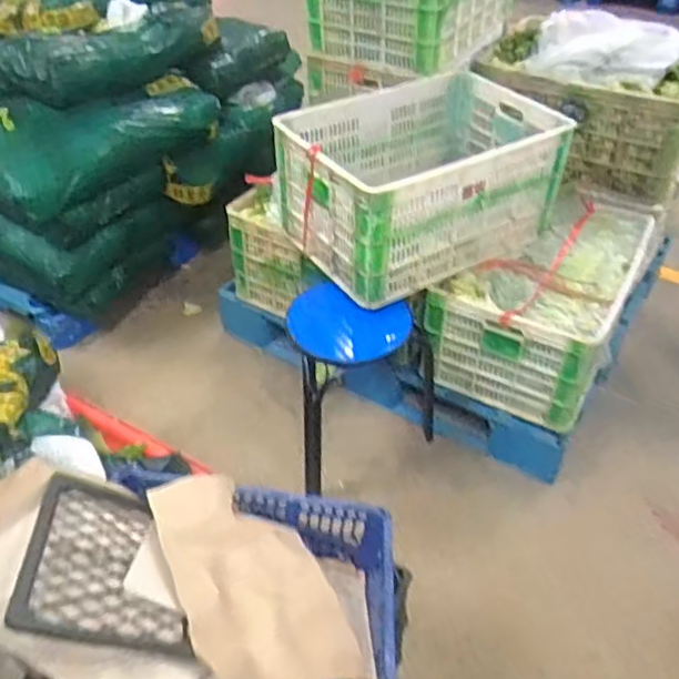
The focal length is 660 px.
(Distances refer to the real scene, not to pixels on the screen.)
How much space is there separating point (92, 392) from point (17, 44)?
37.81 inches

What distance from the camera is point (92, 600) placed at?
0.842 m

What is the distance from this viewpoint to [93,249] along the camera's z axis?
1863 mm

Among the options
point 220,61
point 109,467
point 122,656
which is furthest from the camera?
point 220,61

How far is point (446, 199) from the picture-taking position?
145.7 cm

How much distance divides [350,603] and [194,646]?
307 mm

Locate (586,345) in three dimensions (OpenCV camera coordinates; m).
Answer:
(0.548, 0.014, 1.468)

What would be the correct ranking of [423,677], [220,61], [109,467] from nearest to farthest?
[109,467] → [423,677] → [220,61]

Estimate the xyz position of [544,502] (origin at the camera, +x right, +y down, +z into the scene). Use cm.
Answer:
(51.9, 41.2, 167.5)

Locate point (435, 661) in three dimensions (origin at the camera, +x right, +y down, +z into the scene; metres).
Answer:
(0.203, 0.682, 1.400)

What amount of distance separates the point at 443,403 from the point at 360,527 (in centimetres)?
75.8

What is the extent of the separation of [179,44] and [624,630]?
1.881 metres

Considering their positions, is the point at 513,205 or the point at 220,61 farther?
the point at 220,61

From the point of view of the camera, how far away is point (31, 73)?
1.692 meters

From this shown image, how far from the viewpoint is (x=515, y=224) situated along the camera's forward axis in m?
1.657

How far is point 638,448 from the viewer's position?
6.028 ft

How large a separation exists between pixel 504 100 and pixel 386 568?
1.207m

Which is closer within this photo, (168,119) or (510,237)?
(510,237)

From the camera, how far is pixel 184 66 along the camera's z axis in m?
1.953

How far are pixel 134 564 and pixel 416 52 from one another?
143.2 centimetres

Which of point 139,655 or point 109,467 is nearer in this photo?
point 139,655

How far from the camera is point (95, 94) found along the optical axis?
1736mm

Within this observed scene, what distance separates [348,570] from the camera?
1177 millimetres
